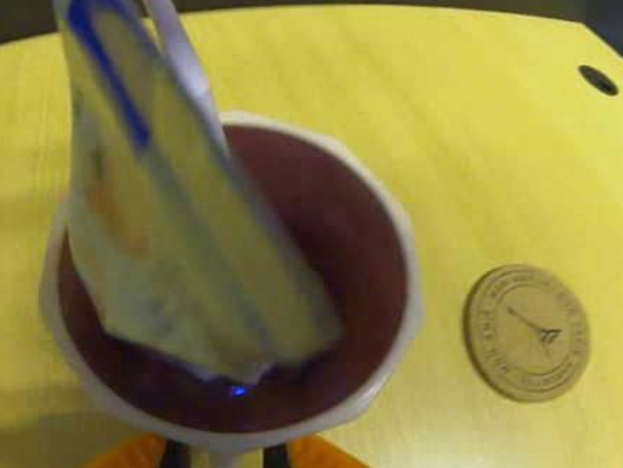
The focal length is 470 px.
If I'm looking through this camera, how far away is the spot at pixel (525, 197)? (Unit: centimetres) The spot at pixel (525, 197) lies at roughly 29.4 centimetres from the camera.
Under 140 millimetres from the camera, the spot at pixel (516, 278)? nope
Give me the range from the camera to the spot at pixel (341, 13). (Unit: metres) Seen from the camera, the spot at pixel (341, 13) lies at a depth of 0.368 metres.
